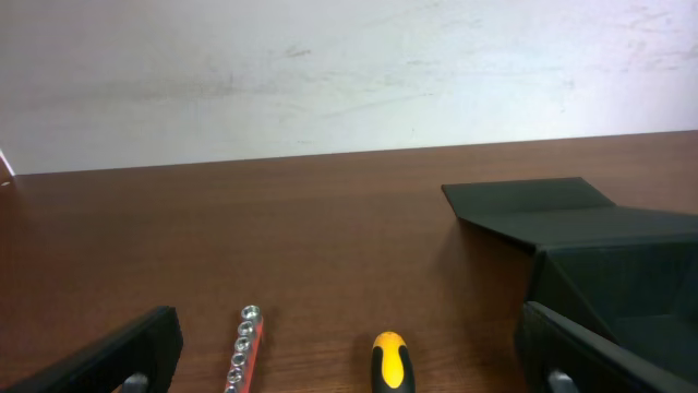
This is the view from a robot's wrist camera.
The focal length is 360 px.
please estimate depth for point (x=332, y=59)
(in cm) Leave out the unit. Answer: 54
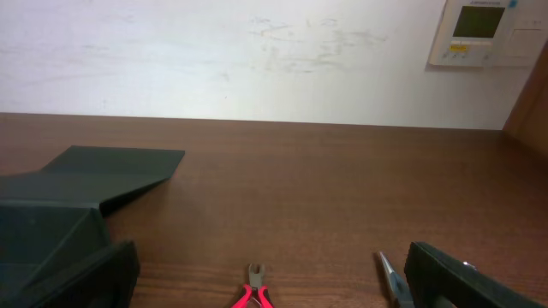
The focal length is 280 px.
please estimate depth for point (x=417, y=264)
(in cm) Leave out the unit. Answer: 9
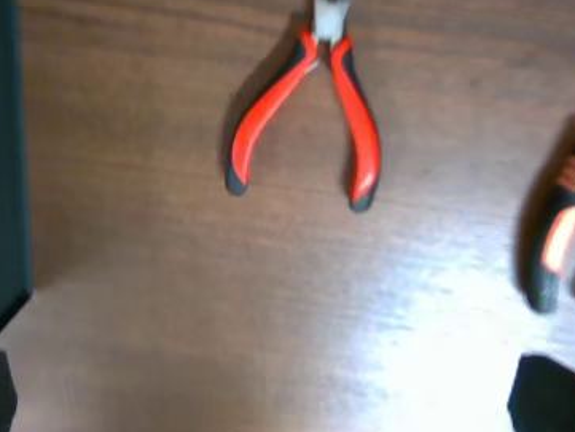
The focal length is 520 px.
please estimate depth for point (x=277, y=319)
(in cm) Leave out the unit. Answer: 29
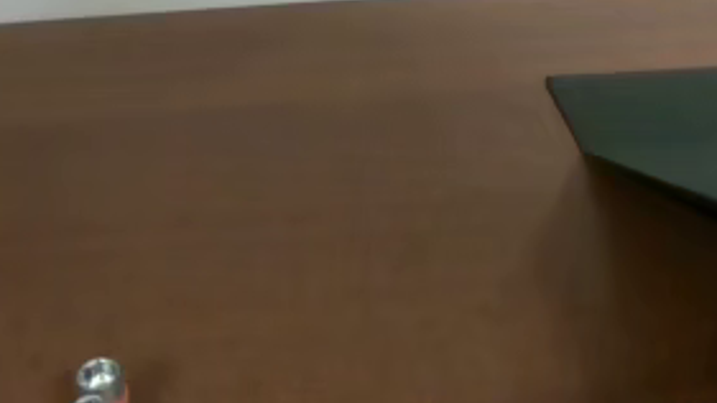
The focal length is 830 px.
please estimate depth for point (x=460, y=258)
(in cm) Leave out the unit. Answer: 37
